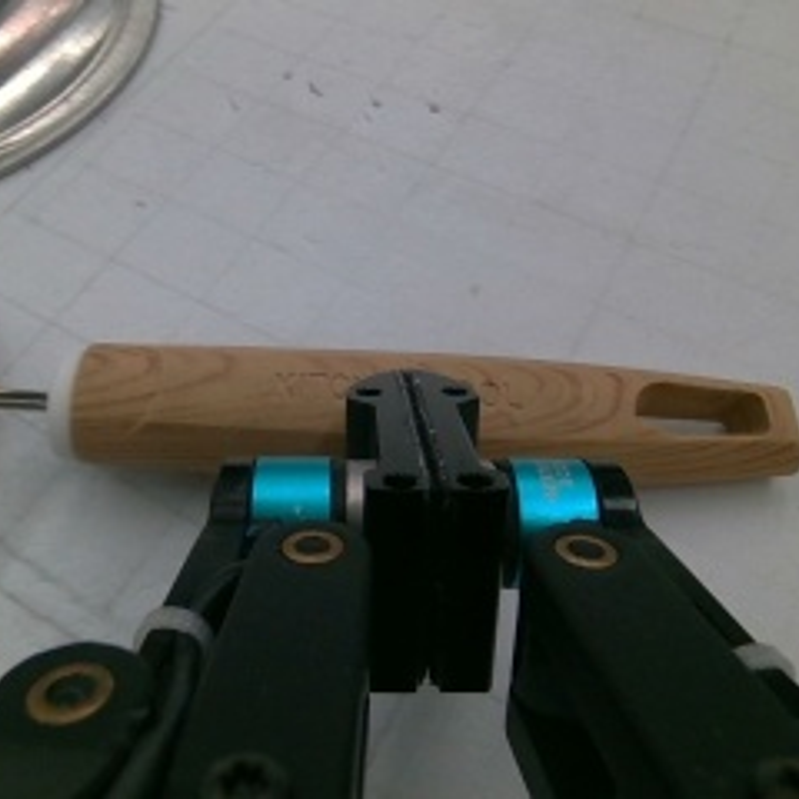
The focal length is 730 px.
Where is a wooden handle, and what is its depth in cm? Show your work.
Location: (178, 407)
Edges: (71, 402), (796, 428)
Apparent size = sqrt((796 - 71)^2 + (428 - 402)^2) = 725 px
Actual size: about 11.8 cm
Depth = focal length * actual size / apparent size = 730 * 11.8 / 725 = 11.9 cm
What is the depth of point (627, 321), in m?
0.14
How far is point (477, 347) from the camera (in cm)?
14.2
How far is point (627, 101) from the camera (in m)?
0.18
